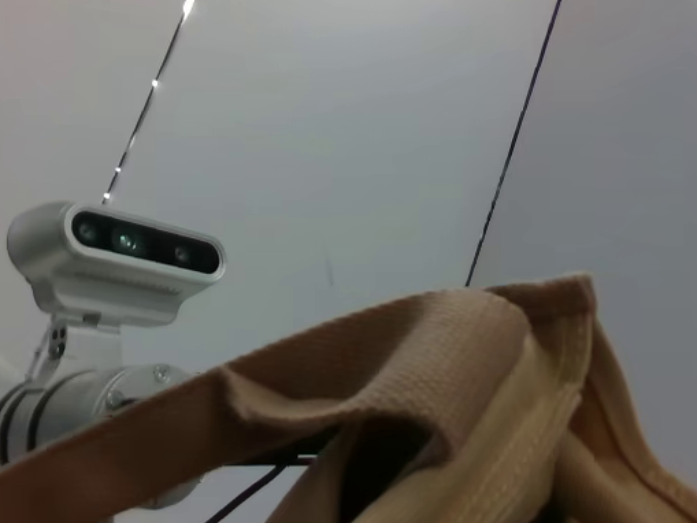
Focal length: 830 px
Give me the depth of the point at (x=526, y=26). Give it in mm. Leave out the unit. 992
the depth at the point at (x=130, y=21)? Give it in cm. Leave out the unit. 78
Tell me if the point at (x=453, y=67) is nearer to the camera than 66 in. yes
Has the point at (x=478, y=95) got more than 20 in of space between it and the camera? yes
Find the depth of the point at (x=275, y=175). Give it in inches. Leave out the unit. 33
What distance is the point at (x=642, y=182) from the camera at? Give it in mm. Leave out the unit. 774
